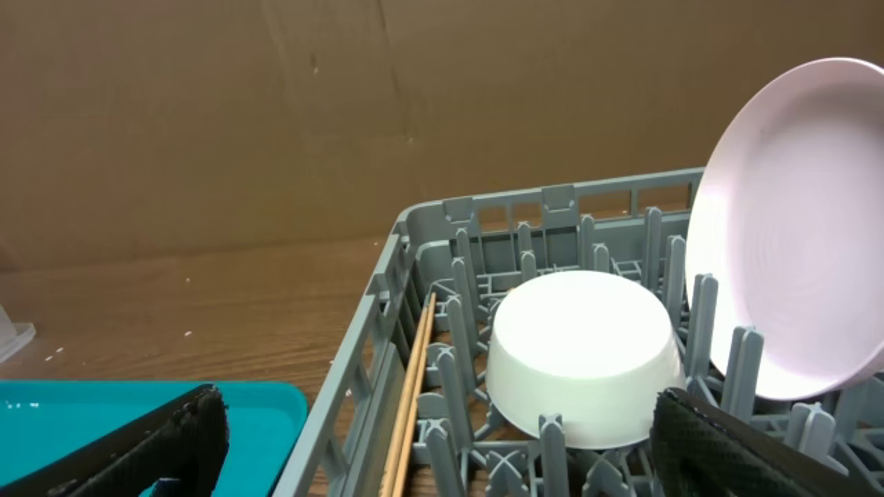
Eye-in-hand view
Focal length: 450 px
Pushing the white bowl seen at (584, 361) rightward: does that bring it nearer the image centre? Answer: no
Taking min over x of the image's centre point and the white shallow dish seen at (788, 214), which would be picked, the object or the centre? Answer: the centre
